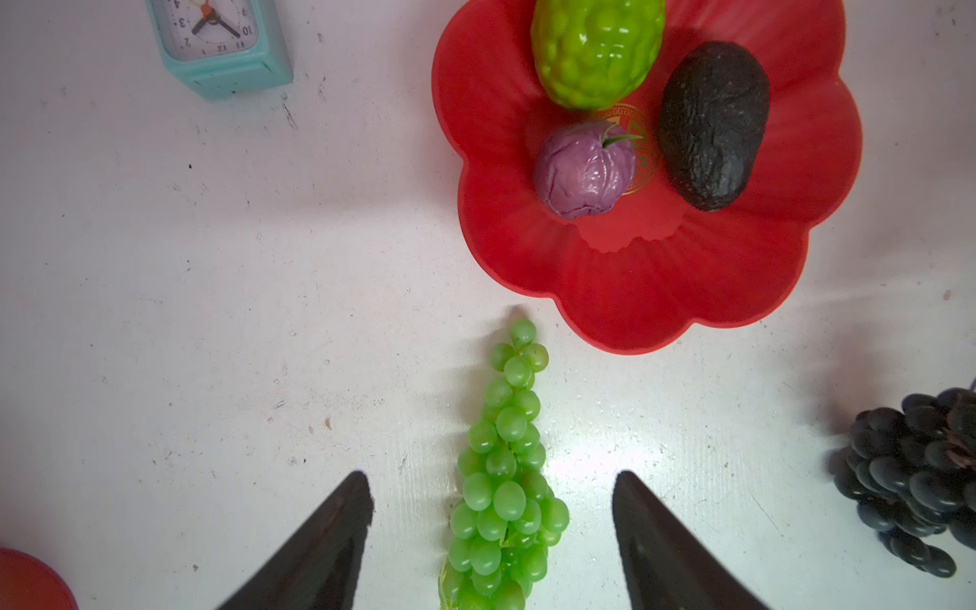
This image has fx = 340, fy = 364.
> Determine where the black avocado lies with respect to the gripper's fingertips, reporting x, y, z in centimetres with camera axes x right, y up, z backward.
(13.1, 16.2, -10.0)
